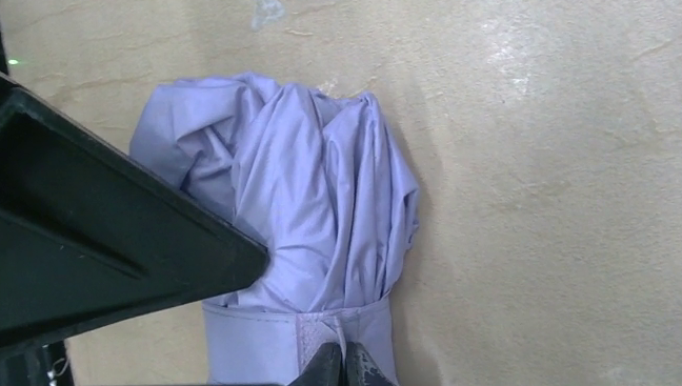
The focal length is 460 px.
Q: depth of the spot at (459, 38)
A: About 170 mm.
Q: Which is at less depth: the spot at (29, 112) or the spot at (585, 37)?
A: The spot at (29, 112) is closer.
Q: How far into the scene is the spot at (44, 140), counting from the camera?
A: Maybe 103 mm.
